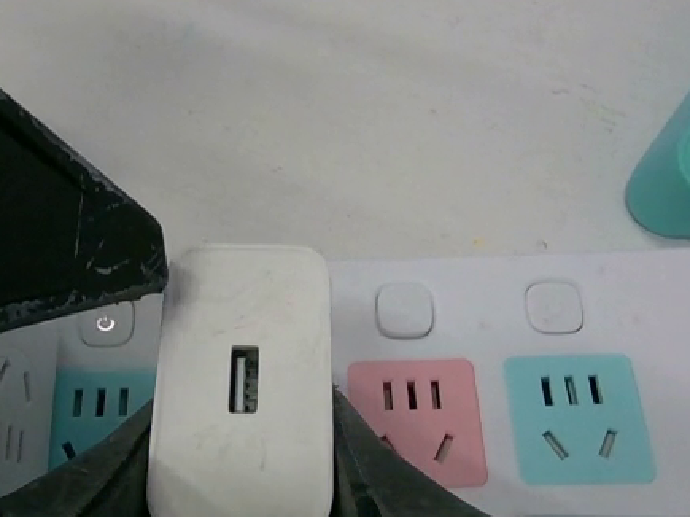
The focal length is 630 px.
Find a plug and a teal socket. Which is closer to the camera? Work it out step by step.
Plug: at (239, 412), depth ≈ 10.8 cm
Teal socket: at (577, 415), depth ≈ 16.5 cm
Depths: 10.8 < 16.5
Closer to the camera: plug
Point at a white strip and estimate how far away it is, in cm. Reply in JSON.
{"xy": [577, 309], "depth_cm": 17.7}
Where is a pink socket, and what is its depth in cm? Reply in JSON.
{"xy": [417, 412], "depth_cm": 17.0}
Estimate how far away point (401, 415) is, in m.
0.171
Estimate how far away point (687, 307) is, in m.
0.175
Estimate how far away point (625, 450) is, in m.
0.160
